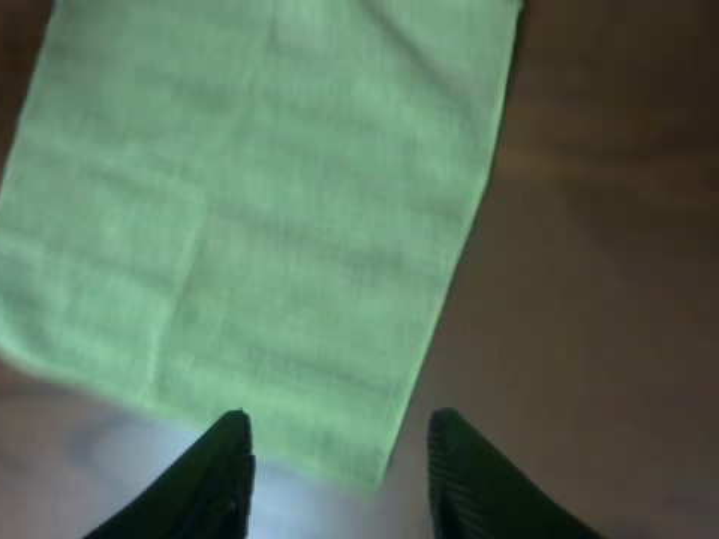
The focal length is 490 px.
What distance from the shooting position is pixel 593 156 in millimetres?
279

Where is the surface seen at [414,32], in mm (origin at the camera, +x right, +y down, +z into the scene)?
(32, -141, 290)

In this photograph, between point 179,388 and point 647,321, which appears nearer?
point 647,321

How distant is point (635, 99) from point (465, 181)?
103 millimetres

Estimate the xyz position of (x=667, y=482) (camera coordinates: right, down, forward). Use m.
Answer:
(0.170, 0.118, 0.276)

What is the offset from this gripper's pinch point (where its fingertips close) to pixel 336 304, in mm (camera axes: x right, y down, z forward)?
(-9, -13, 201)

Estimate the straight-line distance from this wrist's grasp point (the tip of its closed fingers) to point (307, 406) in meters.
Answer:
0.211

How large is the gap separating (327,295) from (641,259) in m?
0.179

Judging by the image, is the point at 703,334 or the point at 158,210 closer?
the point at 703,334

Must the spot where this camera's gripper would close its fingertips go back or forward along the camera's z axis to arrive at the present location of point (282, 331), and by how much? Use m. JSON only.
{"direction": "forward", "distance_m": 0.205}

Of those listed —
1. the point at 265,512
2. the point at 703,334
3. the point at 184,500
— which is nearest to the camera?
the point at 184,500

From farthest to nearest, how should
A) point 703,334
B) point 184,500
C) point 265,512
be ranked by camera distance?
point 265,512 > point 703,334 > point 184,500

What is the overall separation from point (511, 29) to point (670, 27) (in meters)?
0.084

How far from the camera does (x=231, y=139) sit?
30.2 cm

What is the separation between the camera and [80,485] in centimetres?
31.6

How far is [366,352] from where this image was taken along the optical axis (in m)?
0.294

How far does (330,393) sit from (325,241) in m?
0.092

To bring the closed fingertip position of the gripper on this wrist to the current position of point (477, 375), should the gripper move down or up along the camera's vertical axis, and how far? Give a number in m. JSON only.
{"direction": "down", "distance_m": 0.027}

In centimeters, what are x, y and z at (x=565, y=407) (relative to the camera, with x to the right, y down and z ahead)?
(11.6, 7.9, 28.2)

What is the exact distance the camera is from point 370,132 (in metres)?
0.293

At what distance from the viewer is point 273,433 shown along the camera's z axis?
0.985ft

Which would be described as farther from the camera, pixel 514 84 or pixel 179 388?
pixel 179 388

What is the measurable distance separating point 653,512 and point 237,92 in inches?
13.60

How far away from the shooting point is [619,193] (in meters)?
0.278

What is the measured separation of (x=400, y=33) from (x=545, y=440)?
0.829 ft

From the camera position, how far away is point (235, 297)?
11.91 inches

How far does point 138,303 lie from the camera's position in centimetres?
30.9
